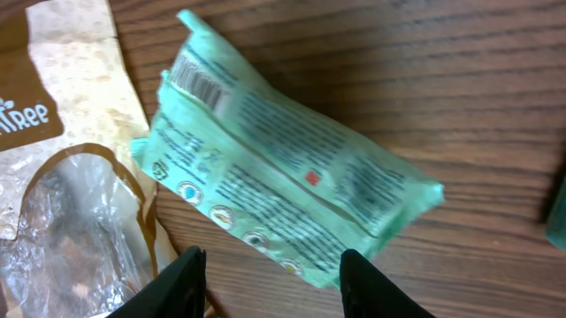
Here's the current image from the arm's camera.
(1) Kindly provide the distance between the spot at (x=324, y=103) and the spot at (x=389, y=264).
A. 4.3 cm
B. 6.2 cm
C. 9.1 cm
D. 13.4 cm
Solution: C
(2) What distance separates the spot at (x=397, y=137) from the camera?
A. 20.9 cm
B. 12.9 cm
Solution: B
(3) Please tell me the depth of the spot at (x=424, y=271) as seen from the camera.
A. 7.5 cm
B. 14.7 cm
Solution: B
